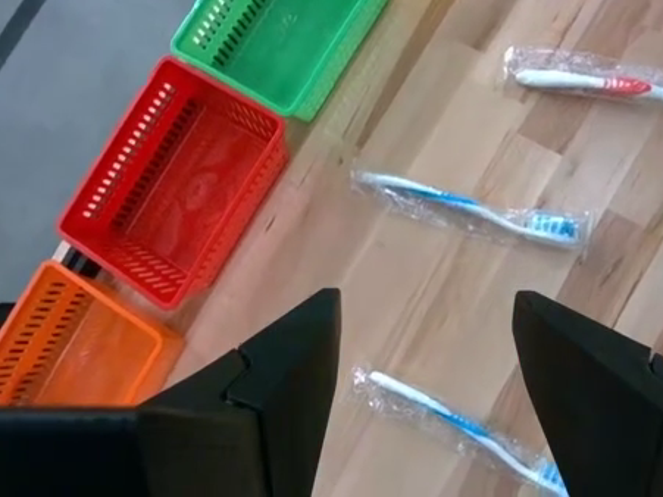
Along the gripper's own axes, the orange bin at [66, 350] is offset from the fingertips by 0.265 m left, 0.159 m down and 0.226 m forward.
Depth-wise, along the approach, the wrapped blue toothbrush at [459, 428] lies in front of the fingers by 0.168 m.
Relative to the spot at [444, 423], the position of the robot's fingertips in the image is higher.
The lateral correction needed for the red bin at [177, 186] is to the left.
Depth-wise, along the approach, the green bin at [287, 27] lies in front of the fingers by 0.331 m.
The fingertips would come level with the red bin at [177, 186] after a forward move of 0.277 m.
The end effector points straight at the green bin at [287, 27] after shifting 0.092 m left and 0.084 m up.
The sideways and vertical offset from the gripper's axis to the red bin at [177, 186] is 0.179 m left and 0.037 m down.
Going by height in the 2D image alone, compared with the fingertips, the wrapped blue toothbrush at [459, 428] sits lower.
